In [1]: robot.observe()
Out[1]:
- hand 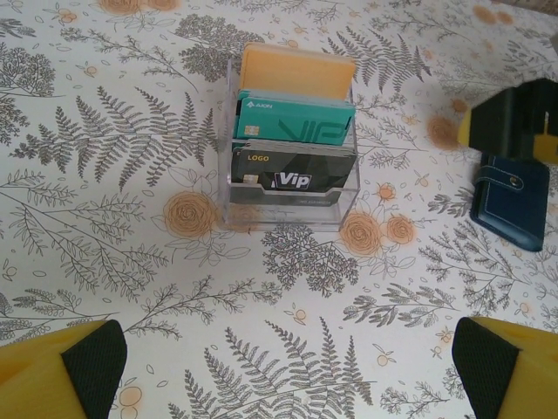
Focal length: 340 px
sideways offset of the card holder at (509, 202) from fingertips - 226 mm to the right
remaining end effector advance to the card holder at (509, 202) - 239 mm
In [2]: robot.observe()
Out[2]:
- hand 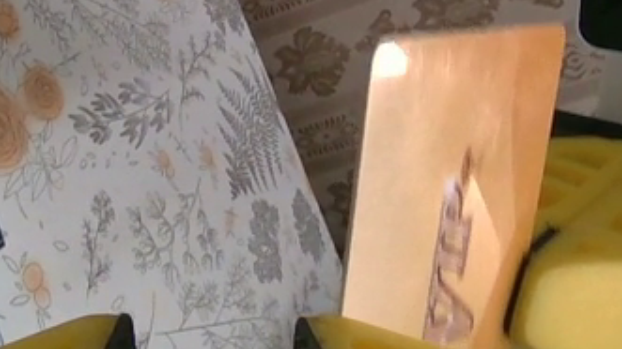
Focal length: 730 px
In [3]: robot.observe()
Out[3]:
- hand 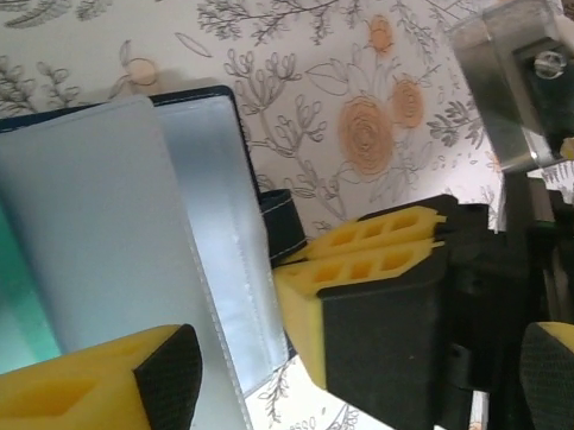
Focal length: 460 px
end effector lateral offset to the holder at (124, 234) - 59 mm to the left
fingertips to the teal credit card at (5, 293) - 84 mm
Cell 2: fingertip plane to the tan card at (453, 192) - 18 mm
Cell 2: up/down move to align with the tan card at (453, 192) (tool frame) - 11 mm up
